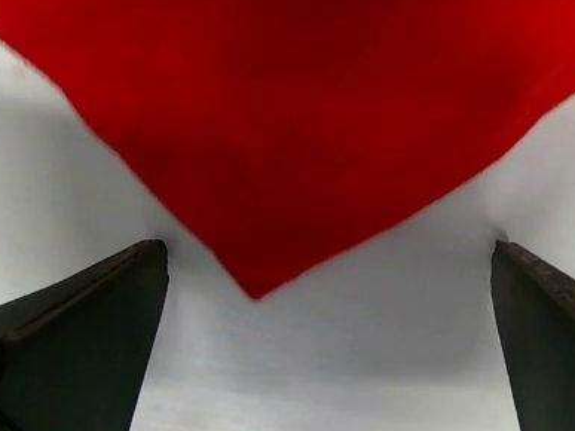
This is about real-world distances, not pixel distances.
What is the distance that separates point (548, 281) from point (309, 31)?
6.8cm

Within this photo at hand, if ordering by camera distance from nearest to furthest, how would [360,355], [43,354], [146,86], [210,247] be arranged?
[43,354] → [146,86] → [210,247] → [360,355]

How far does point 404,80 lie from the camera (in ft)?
0.395

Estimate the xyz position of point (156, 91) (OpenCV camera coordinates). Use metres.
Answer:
(-0.028, -0.027, 0.127)

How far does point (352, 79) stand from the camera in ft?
0.399

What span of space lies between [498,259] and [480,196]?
0.052ft

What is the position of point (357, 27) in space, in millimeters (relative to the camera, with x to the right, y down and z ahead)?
(14, -38, 115)

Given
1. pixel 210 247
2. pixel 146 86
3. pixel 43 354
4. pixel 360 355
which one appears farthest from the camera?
pixel 360 355

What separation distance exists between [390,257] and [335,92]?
1.88 inches

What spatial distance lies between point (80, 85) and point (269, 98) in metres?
0.040

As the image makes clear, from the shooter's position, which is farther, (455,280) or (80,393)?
(455,280)

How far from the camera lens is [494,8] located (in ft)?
0.359

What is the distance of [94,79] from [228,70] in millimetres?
29

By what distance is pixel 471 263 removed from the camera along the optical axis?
148 millimetres

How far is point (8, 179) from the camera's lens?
146mm

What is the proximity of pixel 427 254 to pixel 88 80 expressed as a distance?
0.293 ft

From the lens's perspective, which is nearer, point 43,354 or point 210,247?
point 43,354

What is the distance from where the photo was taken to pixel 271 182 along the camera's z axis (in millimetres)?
138

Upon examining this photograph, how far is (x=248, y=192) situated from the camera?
0.140m

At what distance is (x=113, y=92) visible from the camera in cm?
12.8

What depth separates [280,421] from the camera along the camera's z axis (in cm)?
19.1

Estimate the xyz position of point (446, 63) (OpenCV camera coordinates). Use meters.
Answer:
(0.033, -0.032, 0.117)
